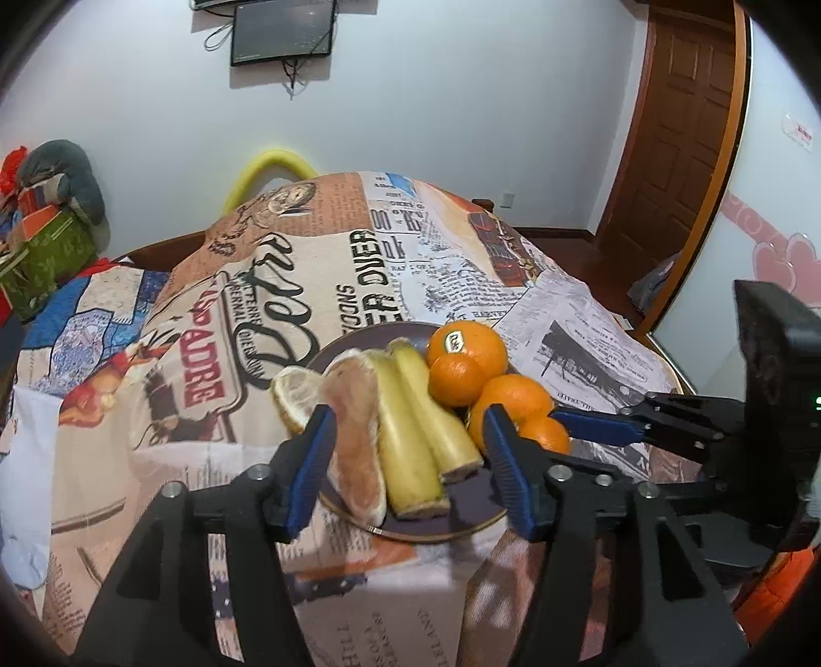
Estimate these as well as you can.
Is the small mandarin wider than what fits between fingers that open to 9 centimeters?
no
Which vertical direction in the frame gets the small mandarin over to the dark plate seen at (462, 518)?
down
